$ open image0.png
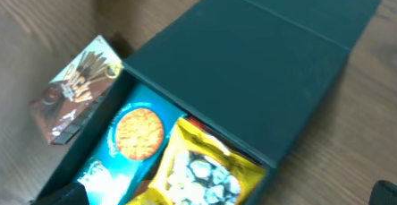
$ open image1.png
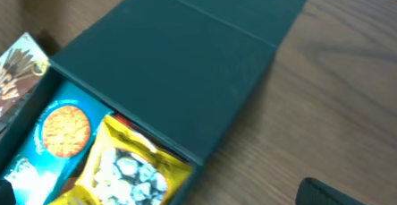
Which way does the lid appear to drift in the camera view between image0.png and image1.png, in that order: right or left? left
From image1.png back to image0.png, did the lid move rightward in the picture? yes
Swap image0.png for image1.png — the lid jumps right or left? left
